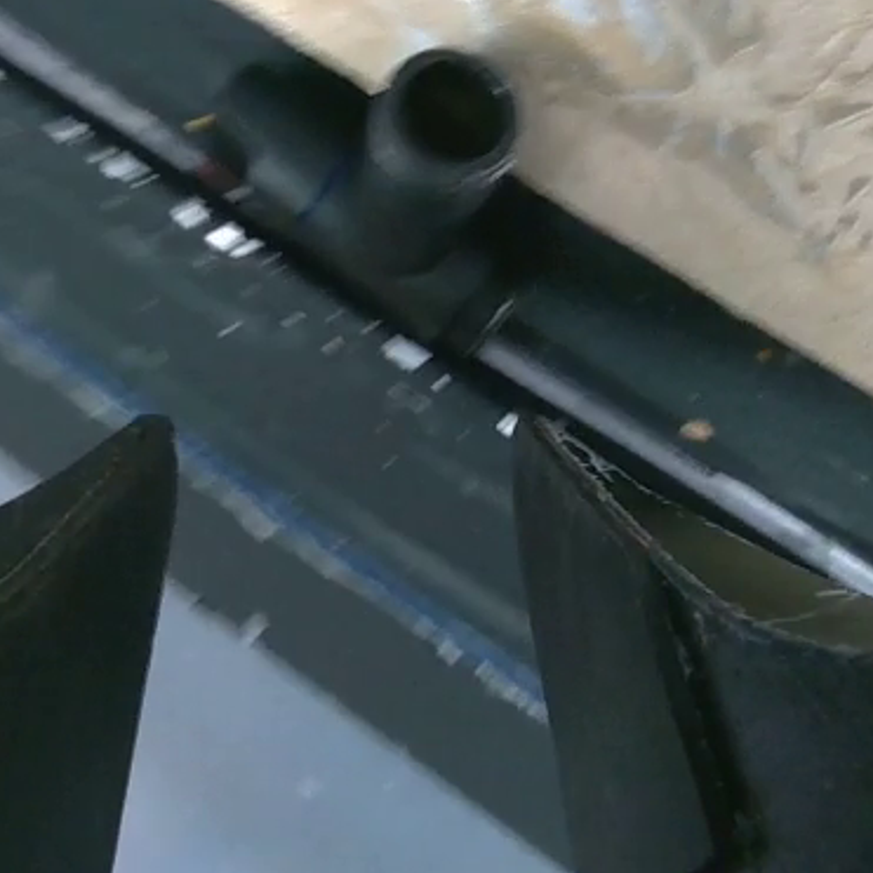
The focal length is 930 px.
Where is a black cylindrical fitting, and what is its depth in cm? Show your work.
Position in the image: (441, 128)
Edge pixels: (369, 118), (480, 205)
Apparent span = √((480 - 369)² + (205 - 118)²) = 141 px
Real span ≈ 2.0 cm
Depth = focal length · real span / apparent span = 930 · 2.0 / 141 = 13.2 cm
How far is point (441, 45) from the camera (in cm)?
14.2
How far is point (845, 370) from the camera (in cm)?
13.8
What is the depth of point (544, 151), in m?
0.143
